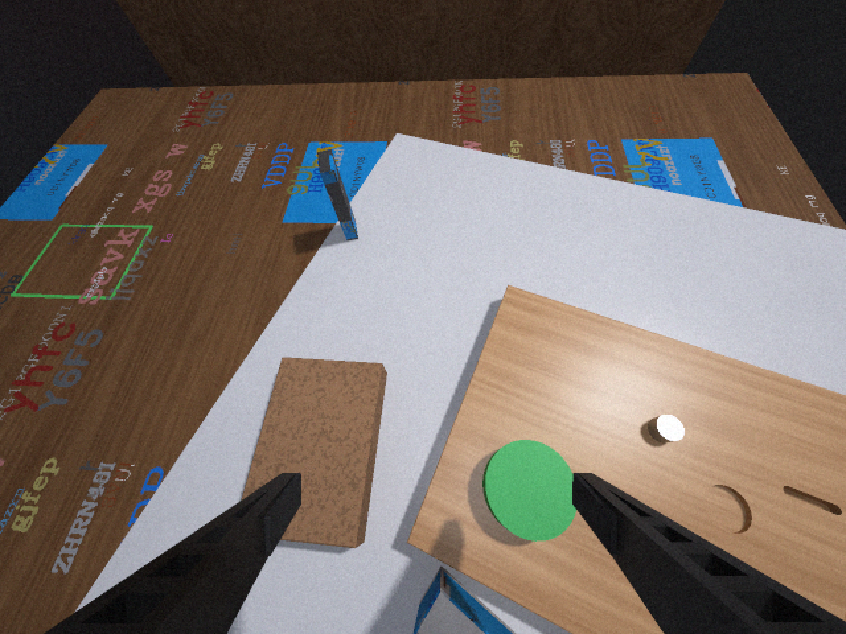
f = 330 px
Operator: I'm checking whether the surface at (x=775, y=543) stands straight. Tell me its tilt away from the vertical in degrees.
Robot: 90
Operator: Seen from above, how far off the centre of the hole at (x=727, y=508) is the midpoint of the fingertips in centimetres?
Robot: 13.6
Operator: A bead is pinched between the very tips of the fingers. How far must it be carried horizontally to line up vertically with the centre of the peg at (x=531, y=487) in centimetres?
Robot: 4.2
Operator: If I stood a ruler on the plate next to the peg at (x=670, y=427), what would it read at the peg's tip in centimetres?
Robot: 0.9
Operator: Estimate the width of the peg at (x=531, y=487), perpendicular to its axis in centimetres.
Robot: 4.2
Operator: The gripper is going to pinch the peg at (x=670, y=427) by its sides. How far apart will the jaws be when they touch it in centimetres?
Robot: 1.3
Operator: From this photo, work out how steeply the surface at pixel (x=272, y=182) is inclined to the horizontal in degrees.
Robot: 0
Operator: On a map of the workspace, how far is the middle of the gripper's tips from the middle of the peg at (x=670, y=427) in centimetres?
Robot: 11.9
